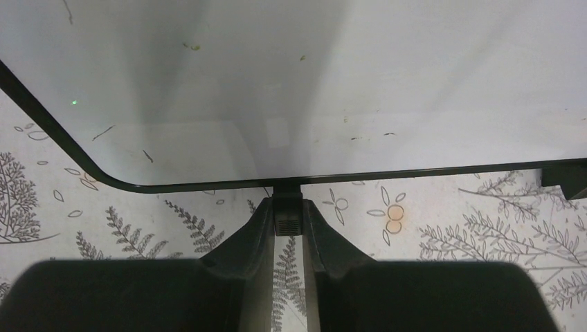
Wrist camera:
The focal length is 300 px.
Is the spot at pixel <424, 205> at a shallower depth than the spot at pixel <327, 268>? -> No.
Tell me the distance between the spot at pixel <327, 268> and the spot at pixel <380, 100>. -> Approx. 5.7 cm.
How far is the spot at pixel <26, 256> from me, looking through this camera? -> Approx. 14.7 cm.
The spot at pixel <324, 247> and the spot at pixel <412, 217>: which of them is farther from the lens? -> The spot at pixel <412, 217>.
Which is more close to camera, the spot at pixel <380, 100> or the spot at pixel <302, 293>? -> The spot at pixel <380, 100>.
